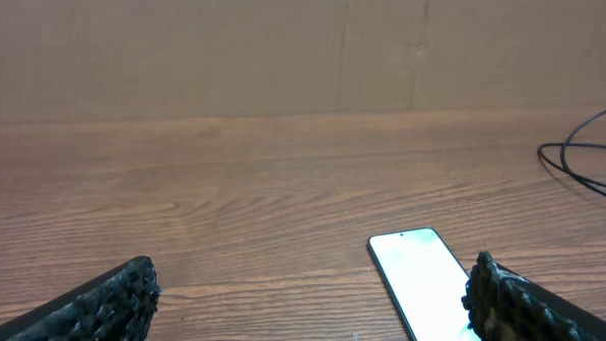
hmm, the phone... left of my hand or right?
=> Right.
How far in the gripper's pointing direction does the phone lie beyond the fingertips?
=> Approx. 14.7 centimetres.
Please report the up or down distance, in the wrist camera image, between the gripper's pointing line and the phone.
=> Down: 15.1 centimetres.
